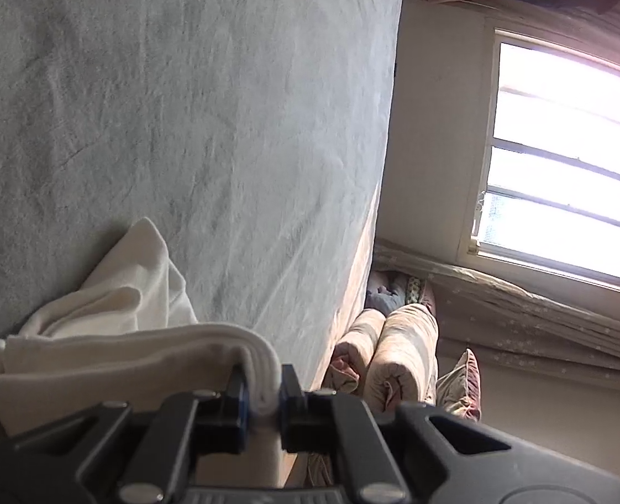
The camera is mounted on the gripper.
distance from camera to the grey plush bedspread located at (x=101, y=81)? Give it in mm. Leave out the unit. 161
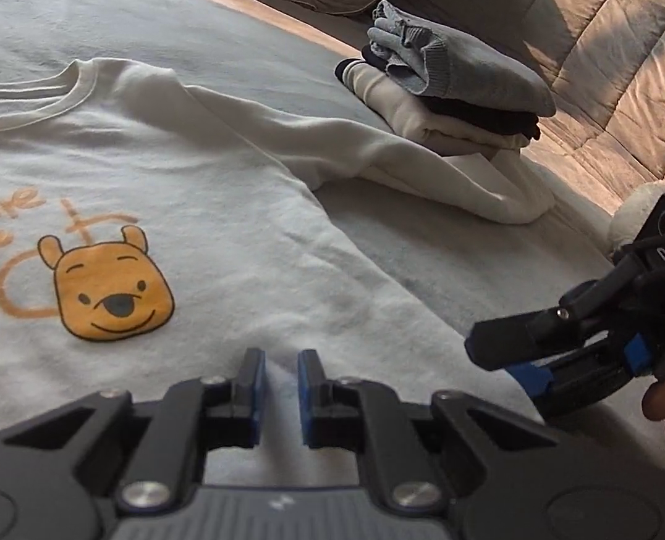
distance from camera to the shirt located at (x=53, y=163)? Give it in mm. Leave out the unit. 200
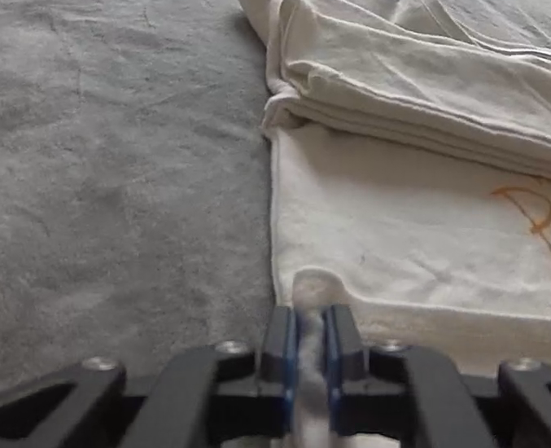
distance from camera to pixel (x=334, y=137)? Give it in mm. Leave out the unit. 257
